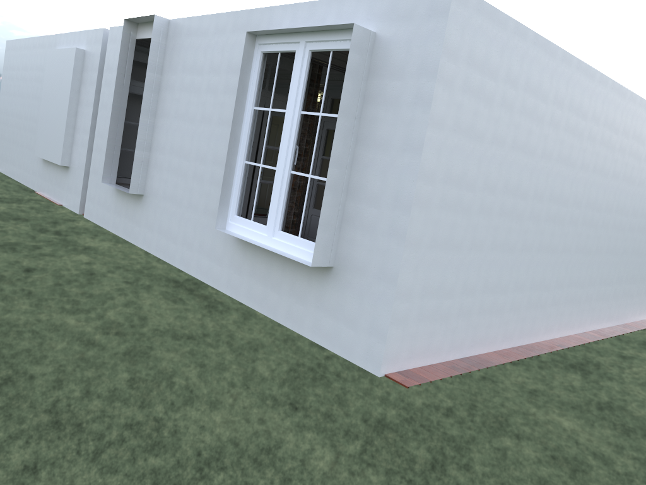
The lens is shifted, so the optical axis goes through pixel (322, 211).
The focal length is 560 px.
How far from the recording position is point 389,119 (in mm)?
4436

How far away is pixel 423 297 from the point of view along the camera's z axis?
14.9 feet

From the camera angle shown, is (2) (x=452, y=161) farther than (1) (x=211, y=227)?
No

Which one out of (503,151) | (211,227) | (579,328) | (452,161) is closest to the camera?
(452,161)

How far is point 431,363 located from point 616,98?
12.7 feet

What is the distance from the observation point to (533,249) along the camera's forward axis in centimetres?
570

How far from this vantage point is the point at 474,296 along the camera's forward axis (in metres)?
5.09

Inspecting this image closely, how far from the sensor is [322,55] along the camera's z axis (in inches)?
273

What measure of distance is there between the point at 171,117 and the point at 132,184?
1.07m

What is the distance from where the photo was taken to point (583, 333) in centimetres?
701

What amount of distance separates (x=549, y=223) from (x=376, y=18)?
2.85m

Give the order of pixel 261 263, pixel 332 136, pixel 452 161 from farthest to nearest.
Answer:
pixel 332 136 > pixel 261 263 > pixel 452 161

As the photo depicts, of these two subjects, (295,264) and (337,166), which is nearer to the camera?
(337,166)

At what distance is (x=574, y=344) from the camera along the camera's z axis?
20.9 feet

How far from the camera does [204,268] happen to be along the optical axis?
6.28 metres

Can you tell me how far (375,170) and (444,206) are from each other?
630 millimetres

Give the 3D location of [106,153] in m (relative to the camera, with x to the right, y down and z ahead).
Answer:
(-3.10, -0.82, 7.98)

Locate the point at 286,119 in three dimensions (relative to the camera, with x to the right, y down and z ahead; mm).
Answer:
(-337, -855, 5185)

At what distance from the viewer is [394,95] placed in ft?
14.5

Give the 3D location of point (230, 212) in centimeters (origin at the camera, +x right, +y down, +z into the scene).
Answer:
(-95, 1, 573)

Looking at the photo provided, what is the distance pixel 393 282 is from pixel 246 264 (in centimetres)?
192

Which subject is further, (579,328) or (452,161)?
(579,328)

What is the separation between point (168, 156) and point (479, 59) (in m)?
4.14
